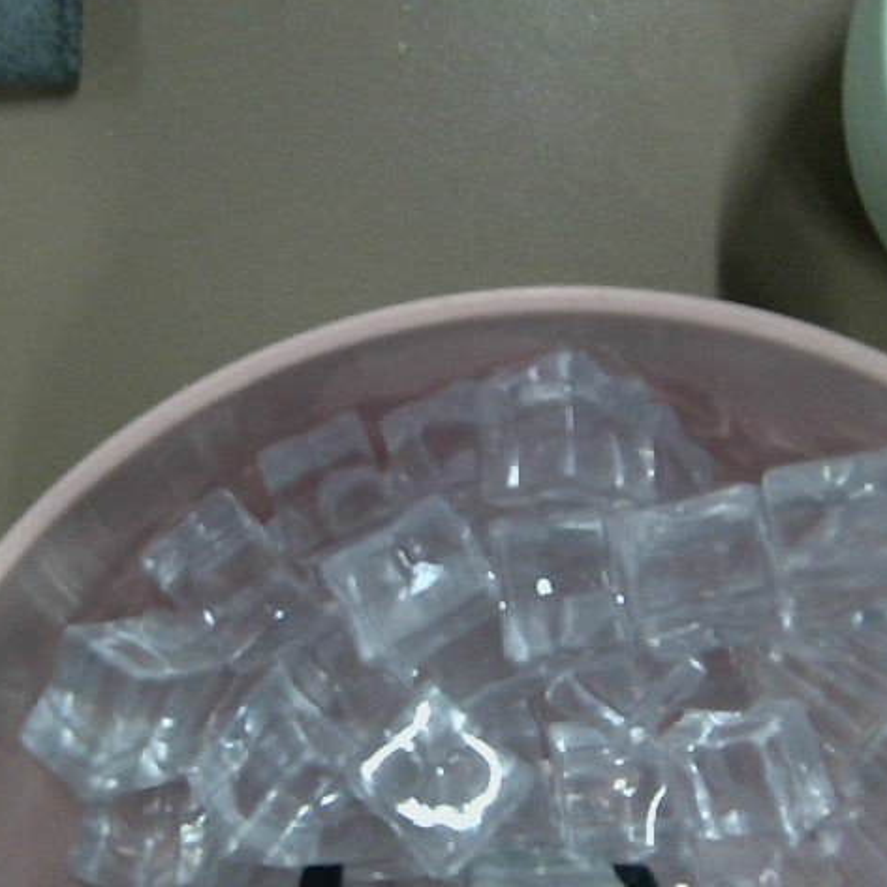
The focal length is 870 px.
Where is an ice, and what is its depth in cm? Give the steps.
Pixel: (132, 690)
Edges: (84, 797), (166, 611)
Size in pixels = √((166 − 84)² + (797 − 611)²) = 203 px
True size ≈ 3.4 cm
Distance from the camera = focal length × true size / size in pixels = 870 × 3.4 / 203 = 14.6 cm
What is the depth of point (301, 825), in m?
0.161
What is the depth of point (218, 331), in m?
0.213
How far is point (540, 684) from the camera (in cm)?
15.8
